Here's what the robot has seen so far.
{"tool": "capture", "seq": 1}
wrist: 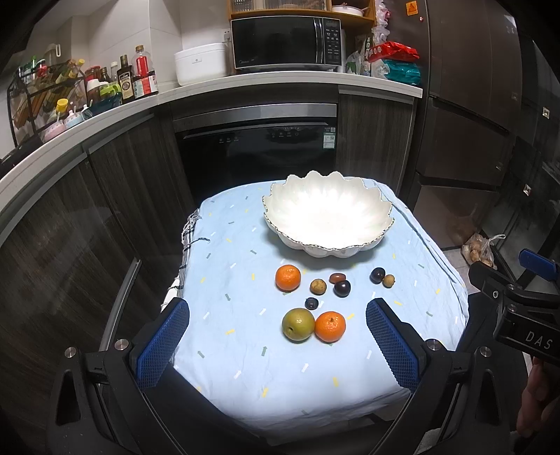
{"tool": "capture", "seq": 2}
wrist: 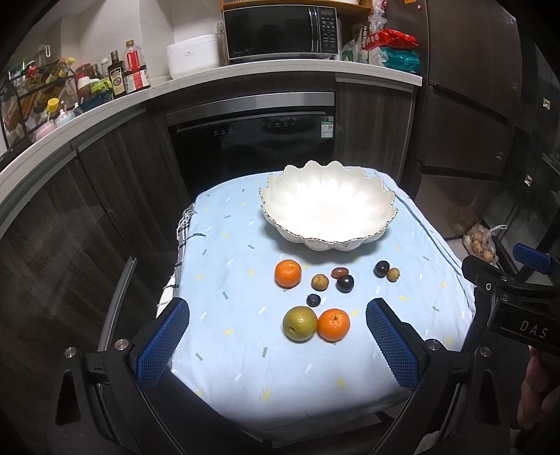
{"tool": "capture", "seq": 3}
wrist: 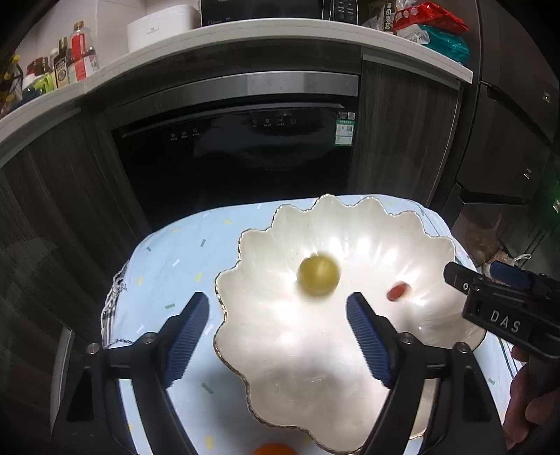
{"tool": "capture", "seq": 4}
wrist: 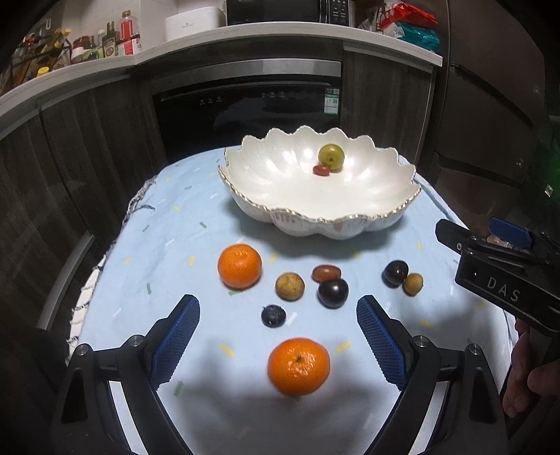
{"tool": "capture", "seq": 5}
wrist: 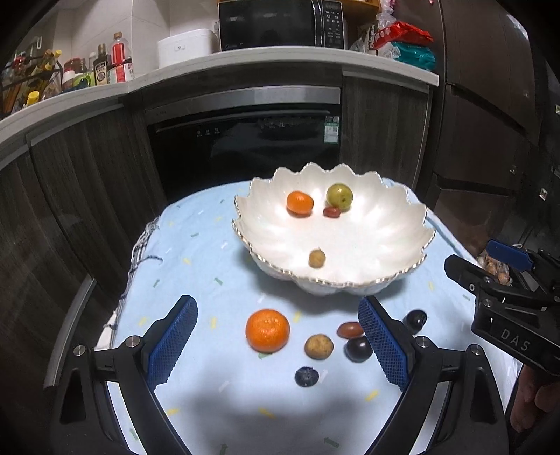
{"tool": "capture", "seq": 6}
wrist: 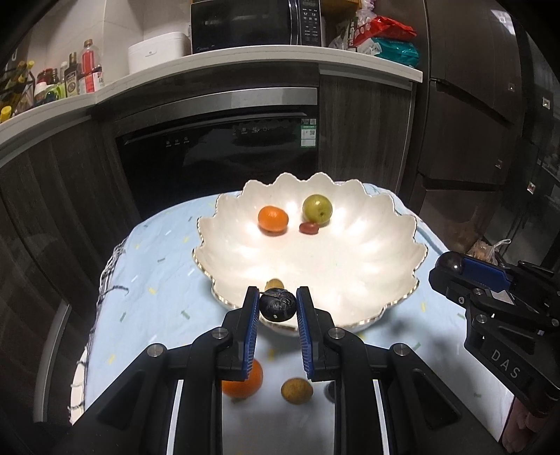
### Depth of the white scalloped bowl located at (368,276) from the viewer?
From the look of it, the white scalloped bowl located at (368,276) is 0.256 m from the camera.

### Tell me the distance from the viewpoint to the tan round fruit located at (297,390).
Measured from the camera, the tan round fruit located at (297,390) is 0.148 m away.

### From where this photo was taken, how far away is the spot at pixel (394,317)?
From the lens, the spot at pixel (394,317) is about 0.214 m away.

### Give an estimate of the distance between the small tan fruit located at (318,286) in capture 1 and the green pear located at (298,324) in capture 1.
As the crow flies, the small tan fruit located at (318,286) in capture 1 to the green pear located at (298,324) in capture 1 is 0.089 m.

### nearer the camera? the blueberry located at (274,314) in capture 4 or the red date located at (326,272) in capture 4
In the depth comparison of the blueberry located at (274,314) in capture 4 and the red date located at (326,272) in capture 4, the closer one is the blueberry.

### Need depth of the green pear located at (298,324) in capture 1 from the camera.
The camera's distance to the green pear located at (298,324) in capture 1 comes out to 0.277 m.

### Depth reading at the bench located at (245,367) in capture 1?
The camera sees the bench located at (245,367) in capture 1 at a depth of 0.265 m.

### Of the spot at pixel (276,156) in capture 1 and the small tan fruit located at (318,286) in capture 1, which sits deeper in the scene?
Of the pair the spot at pixel (276,156) in capture 1 and the small tan fruit located at (318,286) in capture 1, the one farther out is the spot at pixel (276,156) in capture 1.

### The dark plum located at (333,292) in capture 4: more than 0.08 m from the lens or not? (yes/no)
Yes.

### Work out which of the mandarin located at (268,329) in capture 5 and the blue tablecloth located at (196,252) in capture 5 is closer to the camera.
Of the mandarin located at (268,329) in capture 5 and the blue tablecloth located at (196,252) in capture 5, the one in front from the camera's view is the mandarin.

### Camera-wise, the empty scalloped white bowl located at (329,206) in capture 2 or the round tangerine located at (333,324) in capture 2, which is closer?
In the comparison between the empty scalloped white bowl located at (329,206) in capture 2 and the round tangerine located at (333,324) in capture 2, the closer to the camera is the round tangerine.

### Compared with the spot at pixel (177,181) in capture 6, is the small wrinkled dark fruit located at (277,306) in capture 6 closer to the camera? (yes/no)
Yes.

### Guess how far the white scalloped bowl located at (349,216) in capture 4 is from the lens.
The white scalloped bowl located at (349,216) in capture 4 sits 0.182 m from the camera.

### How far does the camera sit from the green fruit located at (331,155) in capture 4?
The green fruit located at (331,155) in capture 4 has a depth from the camera of 0.344 m.

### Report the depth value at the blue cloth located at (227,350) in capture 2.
The depth of the blue cloth located at (227,350) in capture 2 is 0.274 m.

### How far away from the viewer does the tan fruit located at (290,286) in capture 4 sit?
From where the picture was taken, the tan fruit located at (290,286) in capture 4 is about 0.192 m away.

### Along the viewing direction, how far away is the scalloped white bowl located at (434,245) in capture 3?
From where the picture was taken, the scalloped white bowl located at (434,245) in capture 3 is about 0.223 m away.

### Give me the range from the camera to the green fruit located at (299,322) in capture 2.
The camera's distance to the green fruit located at (299,322) in capture 2 comes out to 0.261 m.

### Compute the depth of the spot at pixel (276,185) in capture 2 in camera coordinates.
The picture puts the spot at pixel (276,185) in capture 2 at a depth of 0.485 m.

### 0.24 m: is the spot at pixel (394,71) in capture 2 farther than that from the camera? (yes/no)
Yes.

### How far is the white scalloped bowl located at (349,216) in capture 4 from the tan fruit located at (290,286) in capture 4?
Measured point to point, the white scalloped bowl located at (349,216) in capture 4 and the tan fruit located at (290,286) in capture 4 are 0.083 m apart.

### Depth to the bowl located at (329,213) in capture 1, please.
The bowl located at (329,213) in capture 1 lies at roughly 0.512 m from the camera.

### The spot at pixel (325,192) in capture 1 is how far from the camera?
The estimated depth of the spot at pixel (325,192) in capture 1 from the camera is 0.547 m.

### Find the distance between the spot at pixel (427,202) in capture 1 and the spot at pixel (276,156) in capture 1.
Straight-line distance, the spot at pixel (427,202) in capture 1 to the spot at pixel (276,156) in capture 1: 0.668 m.

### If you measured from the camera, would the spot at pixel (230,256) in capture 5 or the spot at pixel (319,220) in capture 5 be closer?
Out of the spot at pixel (230,256) in capture 5 and the spot at pixel (319,220) in capture 5, closest to the camera is the spot at pixel (230,256) in capture 5.

